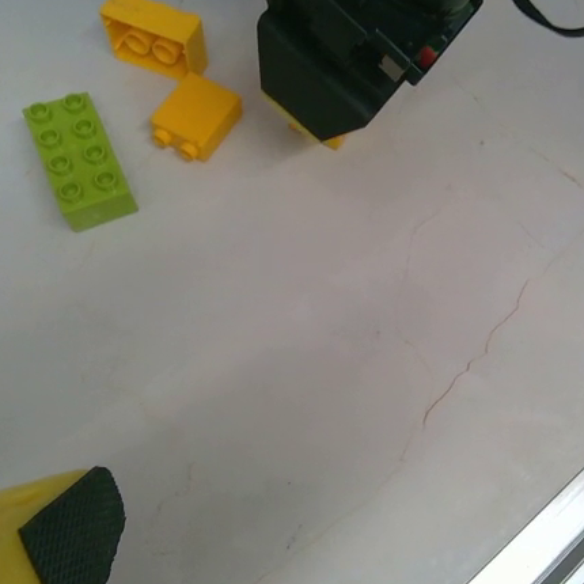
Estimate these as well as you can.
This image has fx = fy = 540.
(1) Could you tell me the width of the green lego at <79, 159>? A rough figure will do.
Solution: 0.03 metres.
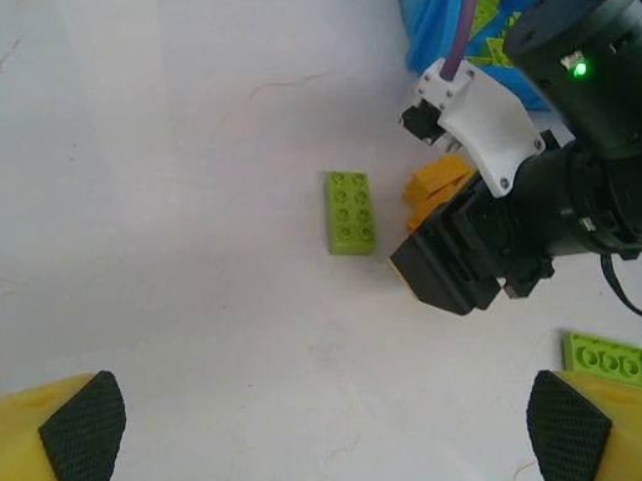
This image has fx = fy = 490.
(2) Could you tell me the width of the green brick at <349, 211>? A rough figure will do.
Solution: 0.03 metres.
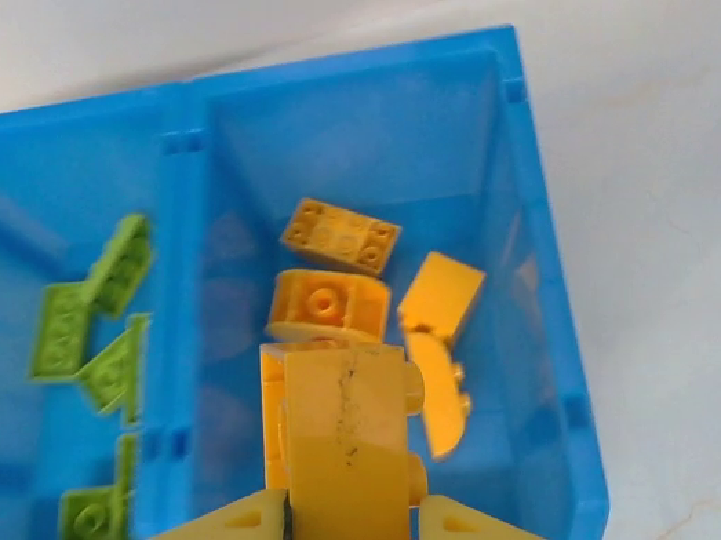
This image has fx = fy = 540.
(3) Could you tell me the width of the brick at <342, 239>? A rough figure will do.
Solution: 0.03 metres.
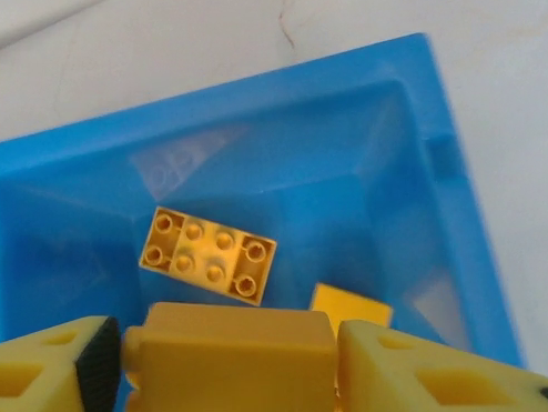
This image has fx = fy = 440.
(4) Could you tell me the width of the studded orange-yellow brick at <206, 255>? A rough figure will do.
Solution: 0.03 metres.
